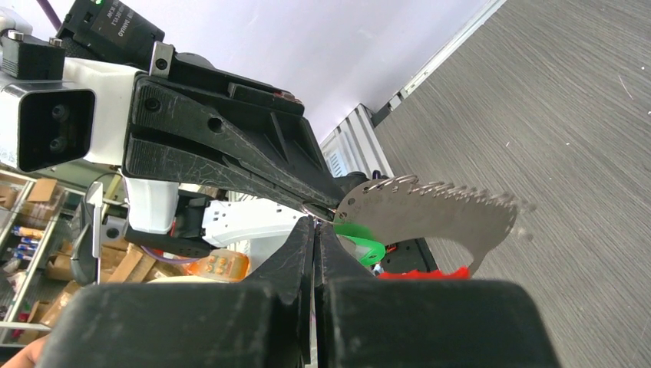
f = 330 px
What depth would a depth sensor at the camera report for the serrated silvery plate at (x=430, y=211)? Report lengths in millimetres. 182
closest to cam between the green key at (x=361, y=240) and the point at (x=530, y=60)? green key at (x=361, y=240)
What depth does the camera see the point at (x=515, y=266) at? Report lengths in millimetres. 387
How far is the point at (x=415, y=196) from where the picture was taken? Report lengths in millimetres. 179
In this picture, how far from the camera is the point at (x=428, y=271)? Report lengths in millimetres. 467
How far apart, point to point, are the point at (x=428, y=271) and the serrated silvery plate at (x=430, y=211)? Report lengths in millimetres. 317
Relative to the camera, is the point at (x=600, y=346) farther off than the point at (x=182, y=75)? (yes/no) Yes
